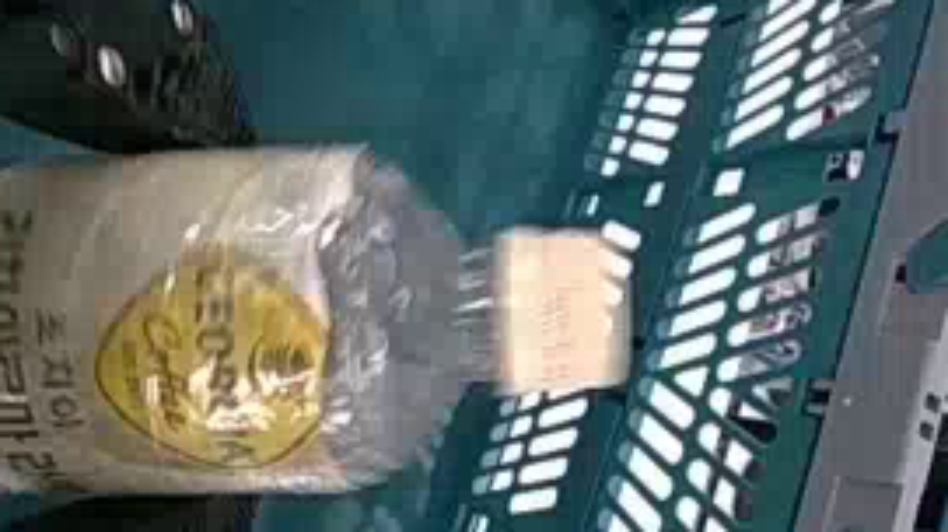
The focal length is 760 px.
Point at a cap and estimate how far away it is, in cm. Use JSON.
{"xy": [564, 309], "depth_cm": 15.2}
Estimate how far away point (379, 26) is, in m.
0.367
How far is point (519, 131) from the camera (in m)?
0.408
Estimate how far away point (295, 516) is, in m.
0.353
